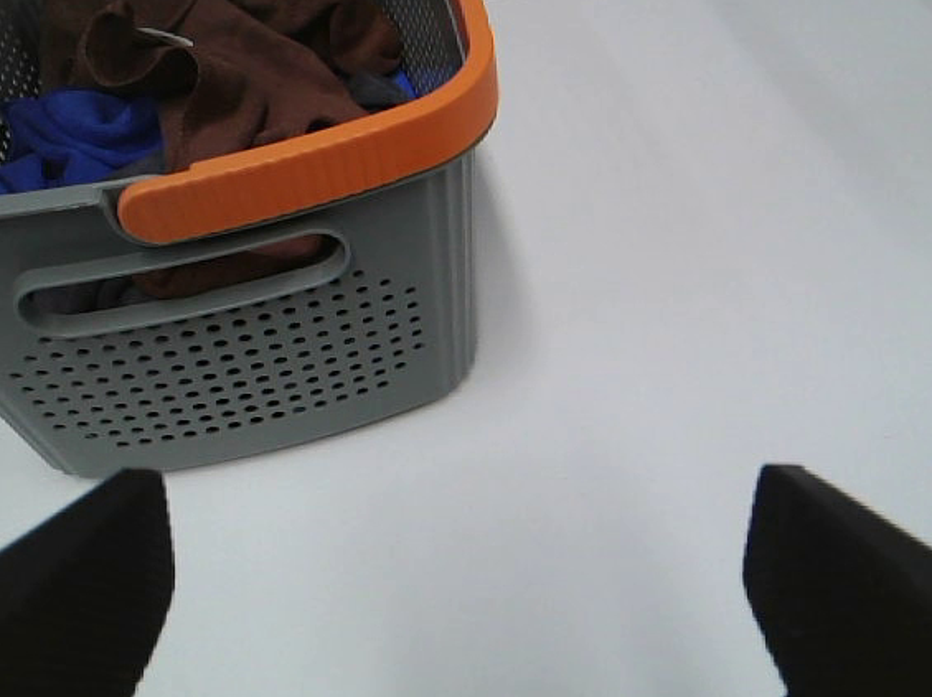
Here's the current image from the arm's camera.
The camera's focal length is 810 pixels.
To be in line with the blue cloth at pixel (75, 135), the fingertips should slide 0.21 metres to the left.
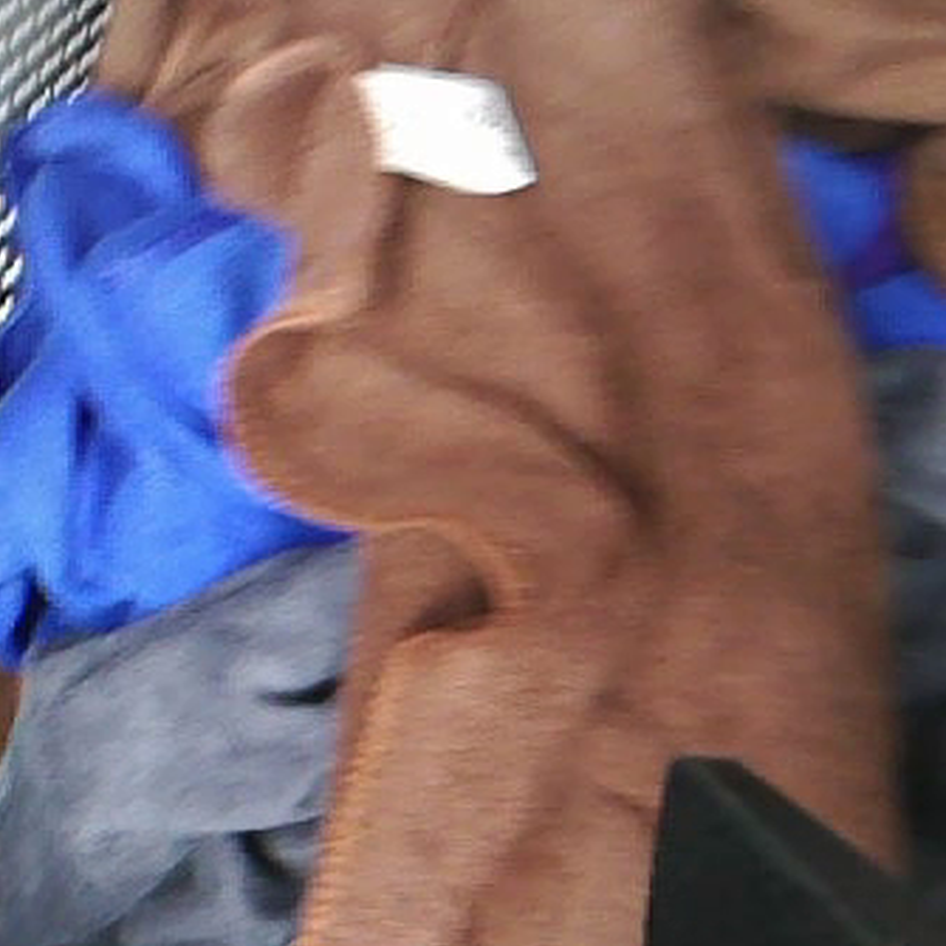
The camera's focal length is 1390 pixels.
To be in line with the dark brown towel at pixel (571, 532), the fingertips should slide 0.05 metres to the right.
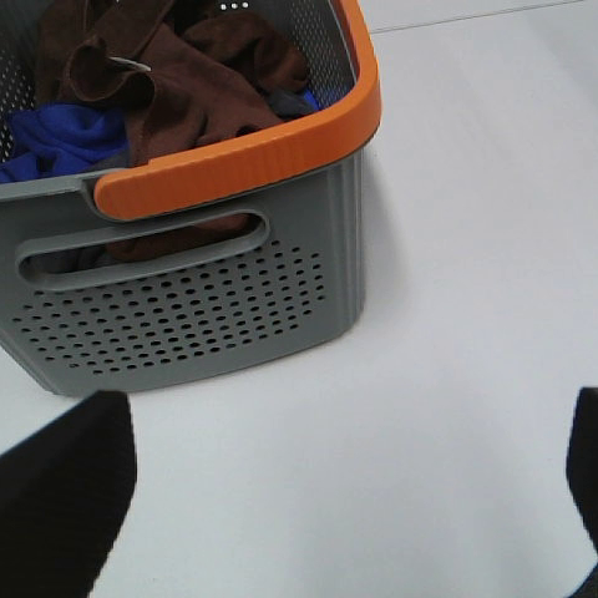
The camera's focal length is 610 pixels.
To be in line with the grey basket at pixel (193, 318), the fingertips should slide 0.09 metres to the left.
